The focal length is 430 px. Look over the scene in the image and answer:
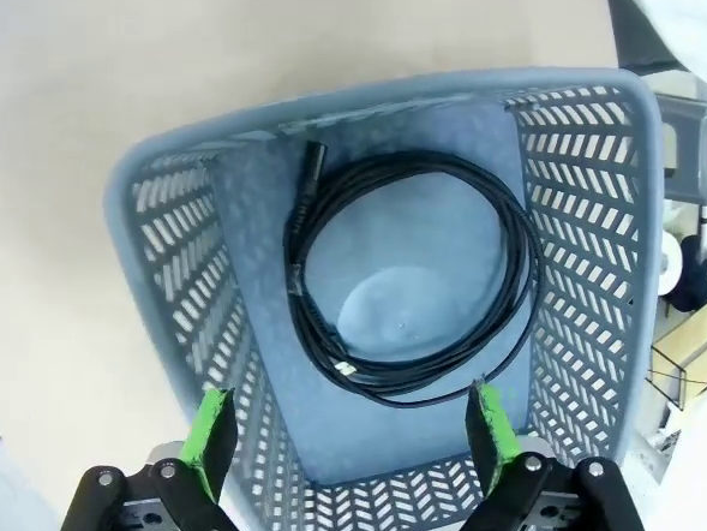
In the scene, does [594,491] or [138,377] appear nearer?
[594,491]

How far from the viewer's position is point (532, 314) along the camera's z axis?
285mm

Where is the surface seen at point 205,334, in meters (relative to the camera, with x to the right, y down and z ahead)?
(-0.069, 0.032, 0.195)

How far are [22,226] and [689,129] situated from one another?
123.5 centimetres

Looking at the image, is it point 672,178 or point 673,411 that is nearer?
point 672,178

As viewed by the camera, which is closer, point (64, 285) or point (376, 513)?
point (64, 285)

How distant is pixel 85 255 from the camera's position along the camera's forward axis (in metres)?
0.261

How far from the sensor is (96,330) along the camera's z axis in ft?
0.918

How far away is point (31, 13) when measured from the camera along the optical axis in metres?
0.199

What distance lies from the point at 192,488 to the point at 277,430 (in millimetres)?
218

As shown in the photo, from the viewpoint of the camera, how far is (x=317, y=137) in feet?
0.824

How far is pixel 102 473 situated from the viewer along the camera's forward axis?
8.2 centimetres

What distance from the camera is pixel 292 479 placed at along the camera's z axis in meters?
0.292

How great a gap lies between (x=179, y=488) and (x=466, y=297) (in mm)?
245

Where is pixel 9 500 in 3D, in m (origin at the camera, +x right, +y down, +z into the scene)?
(-1.587, 1.064, 1.317)

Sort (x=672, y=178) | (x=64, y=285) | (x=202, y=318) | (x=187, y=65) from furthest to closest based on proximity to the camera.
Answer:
(x=672, y=178)
(x=64, y=285)
(x=187, y=65)
(x=202, y=318)

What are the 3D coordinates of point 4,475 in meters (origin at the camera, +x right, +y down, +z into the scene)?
(-1.511, 0.891, 1.271)

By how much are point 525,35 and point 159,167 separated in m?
0.240

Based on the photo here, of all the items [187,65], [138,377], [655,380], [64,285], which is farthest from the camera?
[655,380]

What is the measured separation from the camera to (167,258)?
16.6cm

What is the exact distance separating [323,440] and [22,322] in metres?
0.260

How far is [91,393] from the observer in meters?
0.295

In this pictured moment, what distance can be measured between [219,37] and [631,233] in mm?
250
